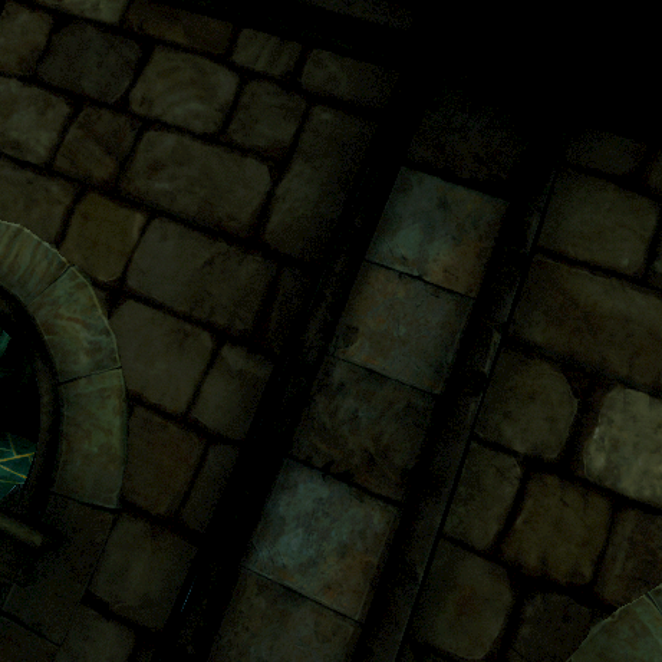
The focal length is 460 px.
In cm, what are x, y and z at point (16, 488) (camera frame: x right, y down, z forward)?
(-106, 53, 158)

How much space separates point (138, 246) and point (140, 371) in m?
0.41

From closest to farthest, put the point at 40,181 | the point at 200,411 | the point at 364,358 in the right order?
the point at 364,358 < the point at 200,411 < the point at 40,181

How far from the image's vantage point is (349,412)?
1257mm

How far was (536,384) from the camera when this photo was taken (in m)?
1.36

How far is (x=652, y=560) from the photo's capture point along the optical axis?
4.20 feet

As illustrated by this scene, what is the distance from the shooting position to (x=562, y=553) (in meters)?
1.30

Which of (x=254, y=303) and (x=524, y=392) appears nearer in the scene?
(x=524, y=392)

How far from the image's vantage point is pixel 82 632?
55.7 inches

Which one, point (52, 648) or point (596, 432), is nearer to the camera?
point (596, 432)

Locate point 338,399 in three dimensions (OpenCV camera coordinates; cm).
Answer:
(2, 18, 126)

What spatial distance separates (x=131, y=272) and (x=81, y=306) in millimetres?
199

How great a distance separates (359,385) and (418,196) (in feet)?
1.85

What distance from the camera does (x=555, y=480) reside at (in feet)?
4.33

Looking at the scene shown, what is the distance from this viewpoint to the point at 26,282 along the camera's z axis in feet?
5.04

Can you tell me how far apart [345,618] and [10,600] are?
40.7 inches

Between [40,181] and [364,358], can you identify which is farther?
[40,181]

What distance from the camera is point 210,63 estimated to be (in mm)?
1562

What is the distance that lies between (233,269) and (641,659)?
157cm

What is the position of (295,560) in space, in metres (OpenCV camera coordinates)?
(-0.09, 0.59, 1.23)

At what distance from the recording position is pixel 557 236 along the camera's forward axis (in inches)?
54.7

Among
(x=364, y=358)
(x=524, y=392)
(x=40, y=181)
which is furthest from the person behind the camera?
(x=40, y=181)

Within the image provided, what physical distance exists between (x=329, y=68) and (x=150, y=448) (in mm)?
1380
